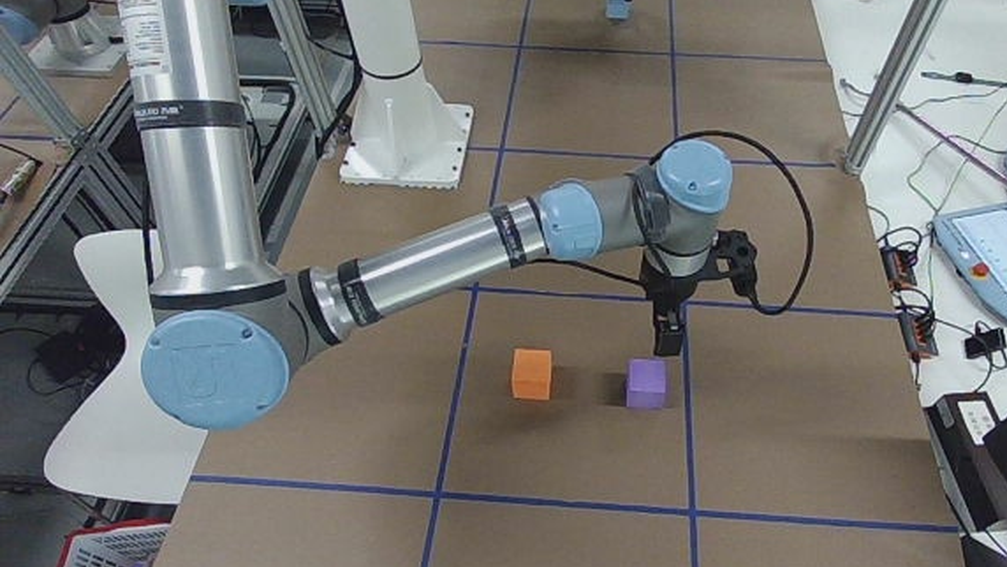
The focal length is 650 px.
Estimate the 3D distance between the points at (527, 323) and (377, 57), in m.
0.576
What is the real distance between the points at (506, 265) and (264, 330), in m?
0.282
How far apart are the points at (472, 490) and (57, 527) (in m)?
1.384
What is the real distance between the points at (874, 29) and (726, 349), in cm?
136.3
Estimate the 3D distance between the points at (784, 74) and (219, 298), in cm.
149.1
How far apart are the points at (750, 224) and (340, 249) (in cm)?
84.2
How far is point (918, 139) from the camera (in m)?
1.653
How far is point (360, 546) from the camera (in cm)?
97.7
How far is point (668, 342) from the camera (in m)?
0.817
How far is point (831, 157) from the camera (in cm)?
145.4
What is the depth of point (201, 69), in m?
0.552
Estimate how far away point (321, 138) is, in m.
1.435
